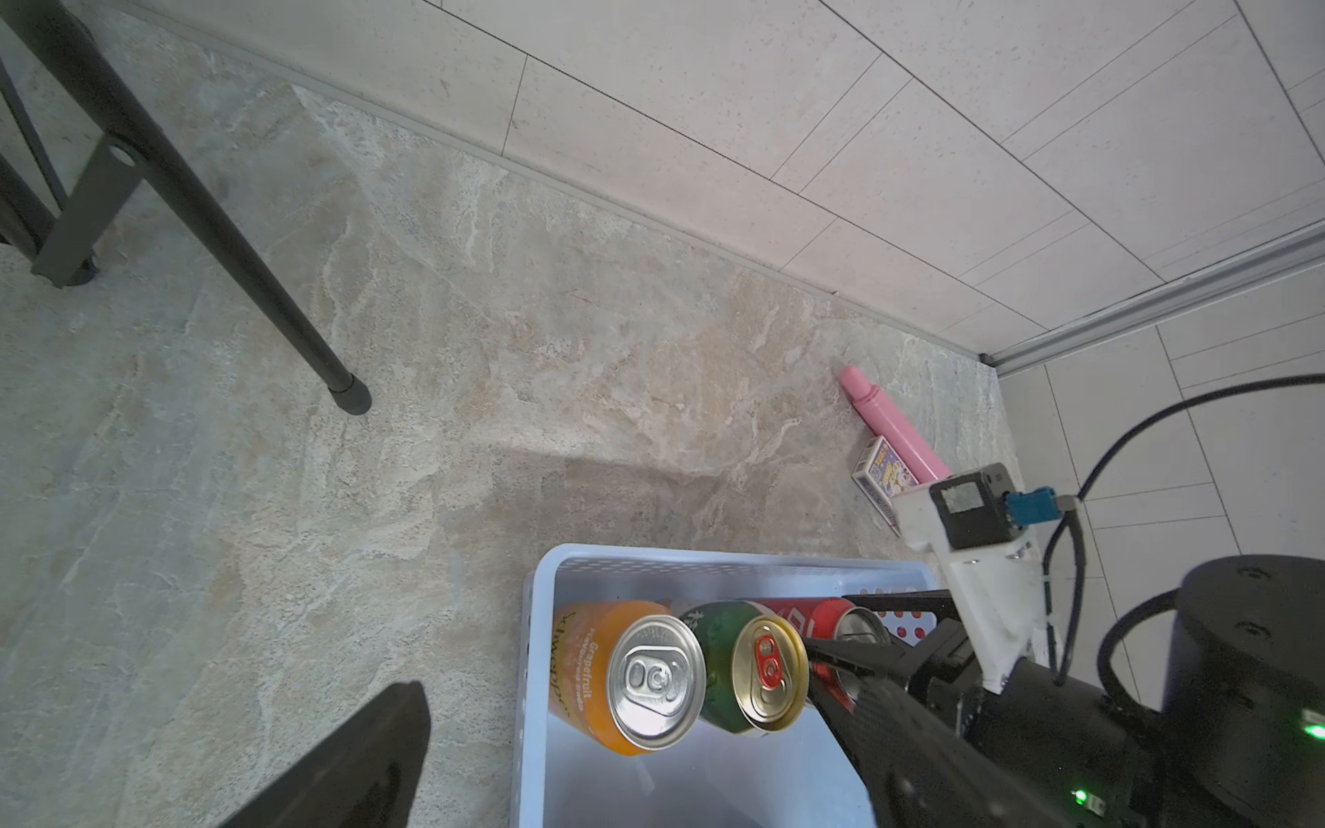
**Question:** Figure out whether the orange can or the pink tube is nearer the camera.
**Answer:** orange can

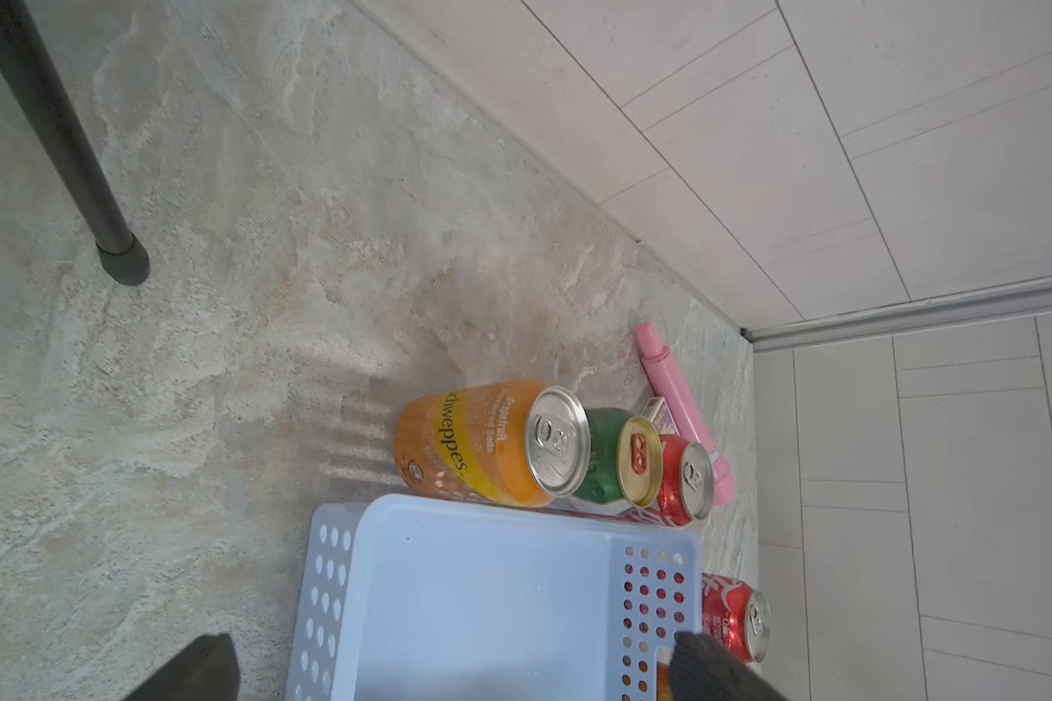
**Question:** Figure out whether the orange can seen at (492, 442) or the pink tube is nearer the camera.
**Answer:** orange can

